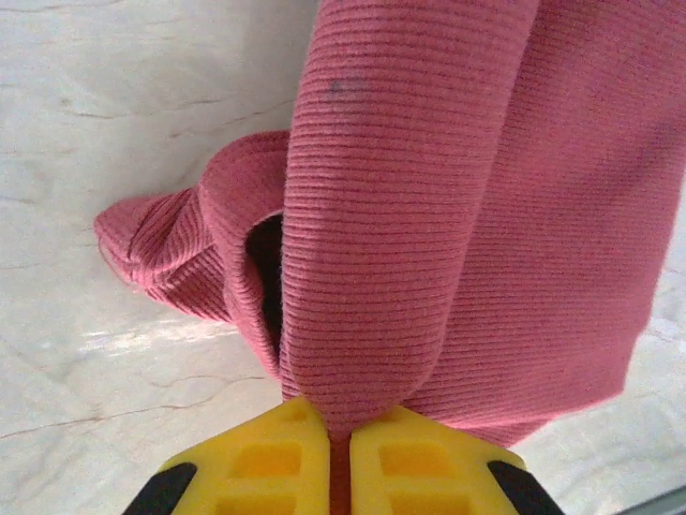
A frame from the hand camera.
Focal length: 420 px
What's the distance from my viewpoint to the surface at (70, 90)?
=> 10 cm
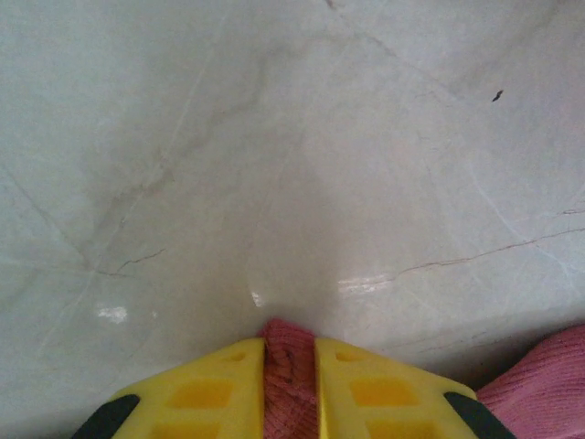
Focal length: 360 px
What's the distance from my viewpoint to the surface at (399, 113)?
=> 7 cm
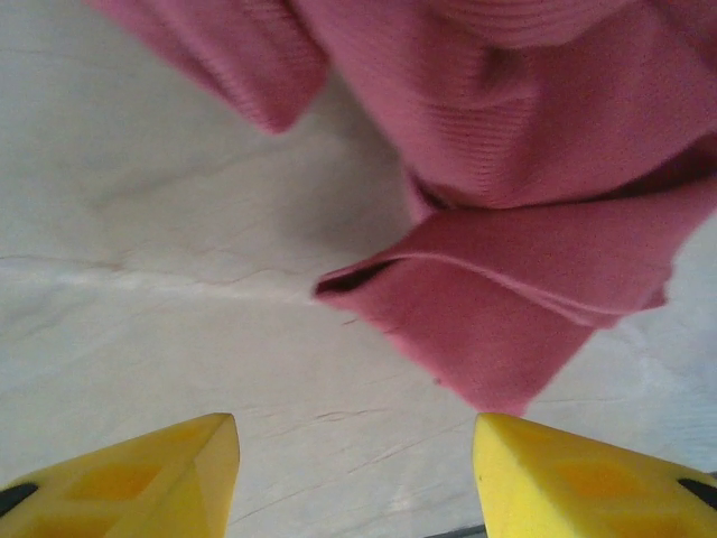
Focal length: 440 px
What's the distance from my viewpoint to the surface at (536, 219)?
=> 12 cm
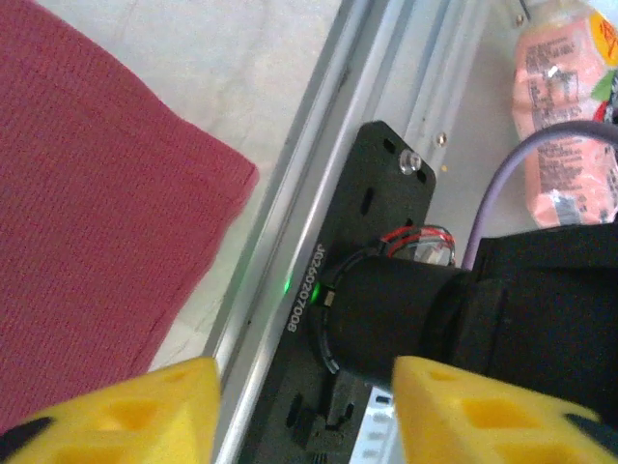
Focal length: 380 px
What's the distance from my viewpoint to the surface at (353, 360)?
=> 17 cm
